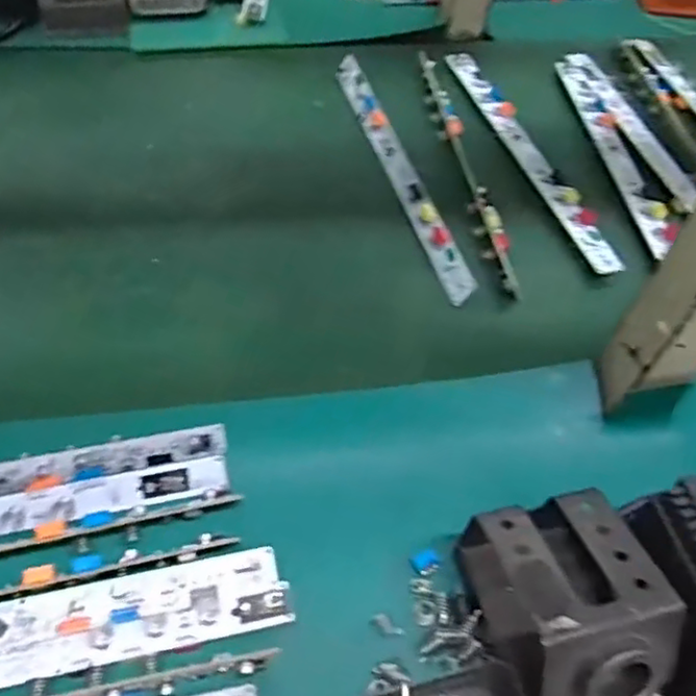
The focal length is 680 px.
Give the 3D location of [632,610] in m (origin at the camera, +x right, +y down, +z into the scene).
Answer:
(0.121, 0.111, 0.289)

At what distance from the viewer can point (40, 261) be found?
1.517 ft

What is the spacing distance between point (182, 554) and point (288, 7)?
559 mm

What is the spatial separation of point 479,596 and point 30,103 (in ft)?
1.701

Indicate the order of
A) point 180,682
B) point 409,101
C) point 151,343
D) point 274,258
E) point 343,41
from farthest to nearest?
point 343,41 → point 409,101 → point 274,258 → point 151,343 → point 180,682

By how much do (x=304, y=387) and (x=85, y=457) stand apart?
13.9cm

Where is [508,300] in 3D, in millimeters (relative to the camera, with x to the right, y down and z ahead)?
(116, -34, 490)

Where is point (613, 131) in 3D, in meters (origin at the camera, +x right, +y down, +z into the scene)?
(0.232, -0.189, 0.595)

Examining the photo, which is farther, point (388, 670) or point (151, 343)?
point (151, 343)

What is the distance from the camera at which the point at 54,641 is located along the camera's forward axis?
0.323 meters

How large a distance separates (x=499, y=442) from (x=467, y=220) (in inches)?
7.42

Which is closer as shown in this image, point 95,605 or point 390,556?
point 95,605

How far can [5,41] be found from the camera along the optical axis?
0.618 metres

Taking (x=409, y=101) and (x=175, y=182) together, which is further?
(x=409, y=101)

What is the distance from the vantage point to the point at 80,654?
0.320m

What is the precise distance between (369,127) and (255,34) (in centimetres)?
17.5

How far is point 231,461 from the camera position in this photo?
1.264ft

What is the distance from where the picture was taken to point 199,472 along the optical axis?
1.239 ft

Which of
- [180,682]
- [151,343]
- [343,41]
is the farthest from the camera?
[343,41]

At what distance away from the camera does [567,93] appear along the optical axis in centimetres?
62.6

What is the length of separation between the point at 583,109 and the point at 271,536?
0.473 m

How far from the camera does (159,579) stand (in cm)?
34.2

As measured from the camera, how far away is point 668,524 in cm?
32.0
